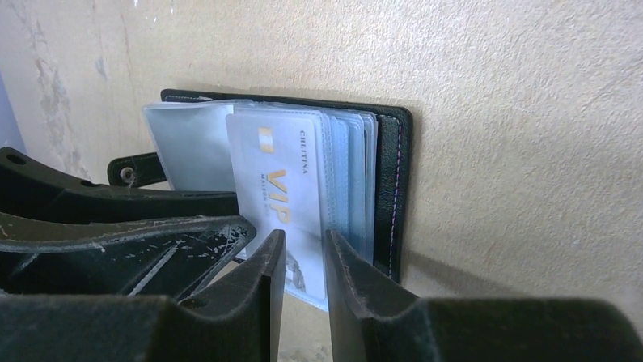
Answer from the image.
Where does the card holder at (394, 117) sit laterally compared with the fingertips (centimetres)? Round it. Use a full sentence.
For the fingers to line up with the card holder at (394, 117), the hand should shift 3 cm to the right.
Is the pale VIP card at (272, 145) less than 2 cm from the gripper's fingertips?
no
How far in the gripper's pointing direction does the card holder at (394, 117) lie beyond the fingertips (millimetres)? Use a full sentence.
Counting only the direction the gripper points, the card holder at (394, 117) is ahead of the jaw tips by 19 mm.
